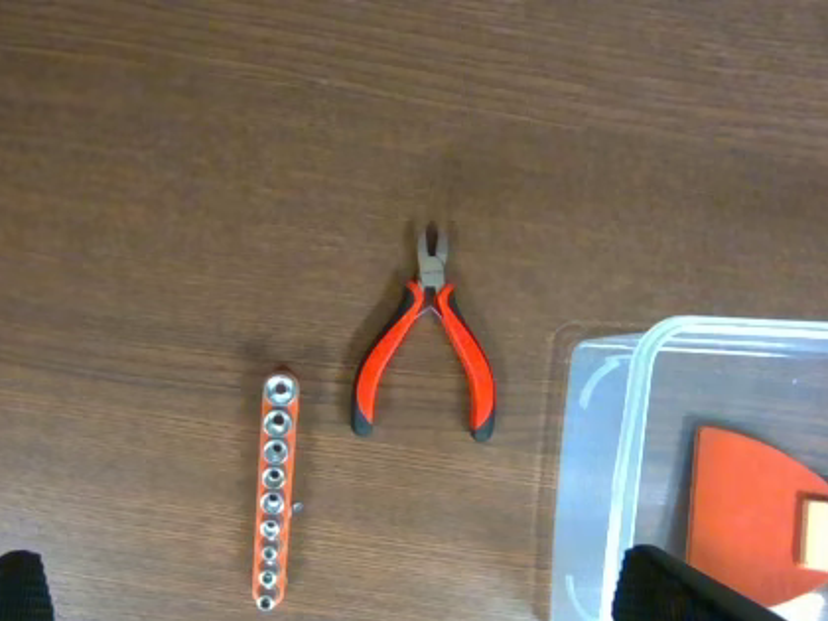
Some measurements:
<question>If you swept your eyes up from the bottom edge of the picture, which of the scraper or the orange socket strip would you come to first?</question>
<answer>the scraper</answer>
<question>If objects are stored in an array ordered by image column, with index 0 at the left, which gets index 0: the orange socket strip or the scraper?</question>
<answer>the orange socket strip</answer>
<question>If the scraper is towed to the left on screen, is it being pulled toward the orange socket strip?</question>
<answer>yes</answer>
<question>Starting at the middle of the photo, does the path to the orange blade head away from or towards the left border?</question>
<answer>away from</answer>
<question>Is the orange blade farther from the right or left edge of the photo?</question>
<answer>left</answer>
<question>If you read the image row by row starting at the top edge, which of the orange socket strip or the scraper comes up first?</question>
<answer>the orange socket strip</answer>
